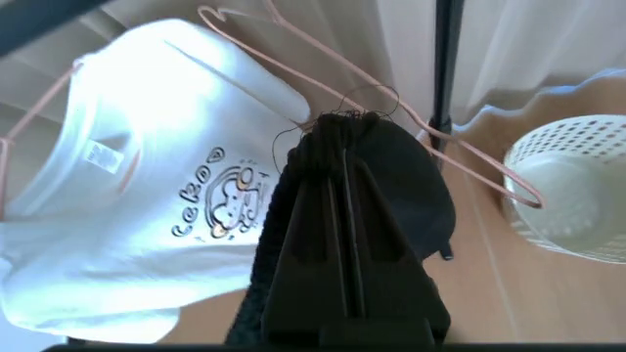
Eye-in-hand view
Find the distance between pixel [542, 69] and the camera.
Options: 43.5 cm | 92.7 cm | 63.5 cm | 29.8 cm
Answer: 92.7 cm
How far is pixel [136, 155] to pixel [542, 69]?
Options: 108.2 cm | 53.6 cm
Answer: 108.2 cm
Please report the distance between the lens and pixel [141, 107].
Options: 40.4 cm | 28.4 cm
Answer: 40.4 cm
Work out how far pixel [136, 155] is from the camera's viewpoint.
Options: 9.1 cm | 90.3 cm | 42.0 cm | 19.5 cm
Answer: 42.0 cm
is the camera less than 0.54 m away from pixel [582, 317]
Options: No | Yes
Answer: No
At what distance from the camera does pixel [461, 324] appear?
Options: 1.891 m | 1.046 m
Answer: 1.046 m
